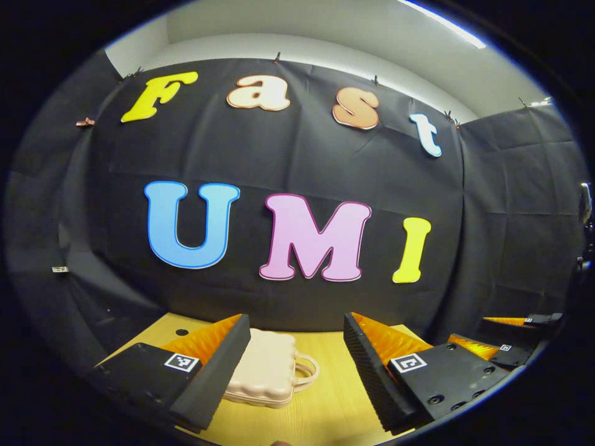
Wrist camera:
Between pixel x=436, y=202 and pixel x=150, y=261, the one that comes first in depth is pixel x=150, y=261.
Pixel x=320, y=158 is at a depth of 25 inches.
The z-distance from the camera to pixel x=188, y=290 is 25 inches.
The direct distance between pixel x=188, y=290 and pixel x=150, y=261 works out to 7 inches.
The range from the camera to pixel x=314, y=169 is 25 inches.
